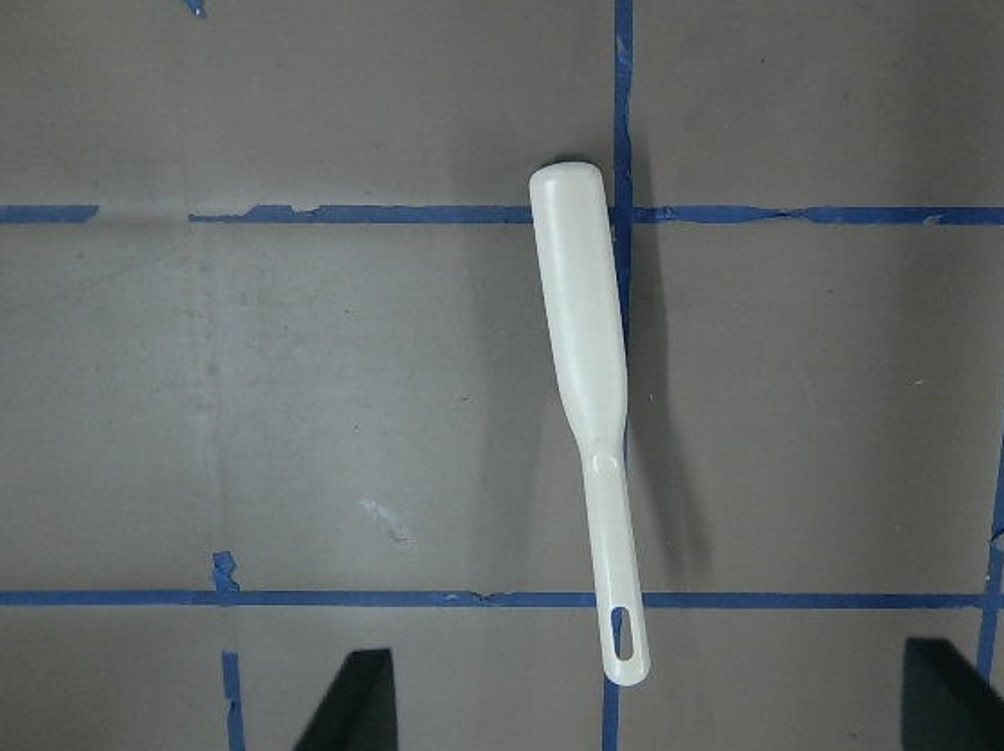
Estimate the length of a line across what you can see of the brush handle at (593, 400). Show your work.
True size ≈ 28.2 cm
Opposite edges: (563, 165), (631, 683)
Size in the image = √((631 - 563)² + (683 - 165)²) = 522 px
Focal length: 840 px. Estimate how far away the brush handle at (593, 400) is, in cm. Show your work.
Distance = focal length · true size / size in the image = 840 · 28.2 / 522 = 45.4 cm
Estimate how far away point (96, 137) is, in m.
0.473
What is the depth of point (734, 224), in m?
0.482
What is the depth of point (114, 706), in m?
0.542
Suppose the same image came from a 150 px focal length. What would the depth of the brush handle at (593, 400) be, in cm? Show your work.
Distance = focal length · true size / size in the image = 150 · 28.2 / 522 = 8.1 cm
